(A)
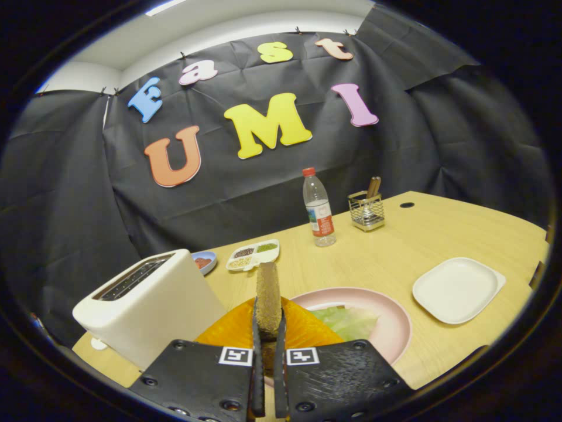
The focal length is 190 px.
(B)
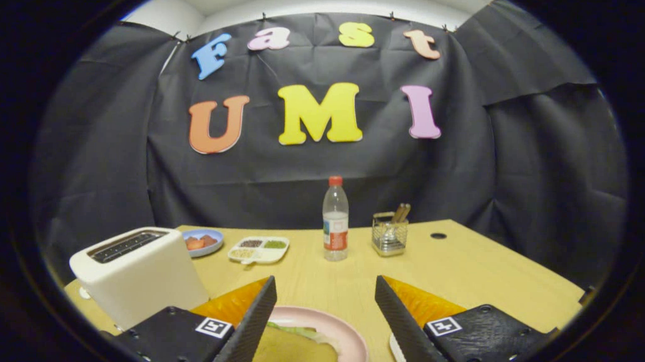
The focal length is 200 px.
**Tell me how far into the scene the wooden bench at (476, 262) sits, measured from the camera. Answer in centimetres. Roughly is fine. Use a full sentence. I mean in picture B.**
The camera sees the wooden bench at (476, 262) at a depth of 35 cm.

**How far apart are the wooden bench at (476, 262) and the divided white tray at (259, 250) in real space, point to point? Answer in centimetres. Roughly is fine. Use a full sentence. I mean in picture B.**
From the wooden bench at (476, 262) to the divided white tray at (259, 250) it is 60 cm.

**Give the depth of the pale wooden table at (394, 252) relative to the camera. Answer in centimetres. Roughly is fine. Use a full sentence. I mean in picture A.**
The distance from the camera to the pale wooden table at (394, 252) is 36 cm.

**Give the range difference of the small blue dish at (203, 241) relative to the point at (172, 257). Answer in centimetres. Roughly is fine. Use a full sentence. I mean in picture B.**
From the camera, the small blue dish at (203, 241) is more distant than the point at (172, 257) by 33 cm.

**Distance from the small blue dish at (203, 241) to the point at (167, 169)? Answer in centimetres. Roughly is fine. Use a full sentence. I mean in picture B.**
The direct distance between the point at (167, 169) and the small blue dish at (203, 241) works out to 54 cm.

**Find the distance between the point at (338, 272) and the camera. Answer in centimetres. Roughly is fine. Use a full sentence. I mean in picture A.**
The depth of the point at (338, 272) is 36 cm.

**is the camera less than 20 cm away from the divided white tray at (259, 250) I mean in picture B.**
No.

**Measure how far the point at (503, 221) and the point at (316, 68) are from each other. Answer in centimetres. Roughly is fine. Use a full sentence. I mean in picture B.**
The estimated distance from the point at (316, 68) to the point at (503, 221) is 129 cm.

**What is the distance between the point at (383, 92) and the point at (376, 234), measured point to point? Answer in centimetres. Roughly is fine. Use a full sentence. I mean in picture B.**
As the crow flies, the point at (383, 92) to the point at (376, 234) is 75 cm.

